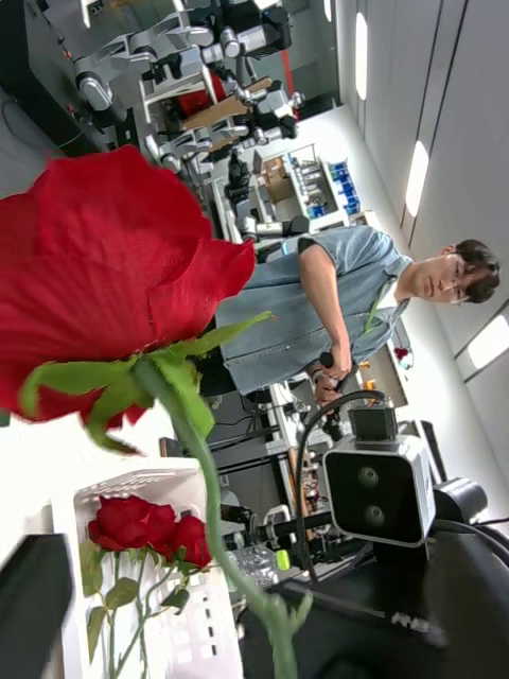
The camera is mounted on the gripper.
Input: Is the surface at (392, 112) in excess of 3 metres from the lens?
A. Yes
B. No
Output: A. Yes
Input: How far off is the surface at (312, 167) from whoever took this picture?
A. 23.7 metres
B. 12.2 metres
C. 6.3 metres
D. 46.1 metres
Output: C. 6.3 metres
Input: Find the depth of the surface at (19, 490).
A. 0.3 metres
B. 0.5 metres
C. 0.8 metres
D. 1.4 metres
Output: B. 0.5 metres
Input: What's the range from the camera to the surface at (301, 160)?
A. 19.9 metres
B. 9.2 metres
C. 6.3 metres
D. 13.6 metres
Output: C. 6.3 metres
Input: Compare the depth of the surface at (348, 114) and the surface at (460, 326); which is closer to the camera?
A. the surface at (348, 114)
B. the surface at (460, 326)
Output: B. the surface at (460, 326)
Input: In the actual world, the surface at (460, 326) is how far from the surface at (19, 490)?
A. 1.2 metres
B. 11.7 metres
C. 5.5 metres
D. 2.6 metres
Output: C. 5.5 metres
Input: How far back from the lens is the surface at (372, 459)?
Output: 0.2 metres
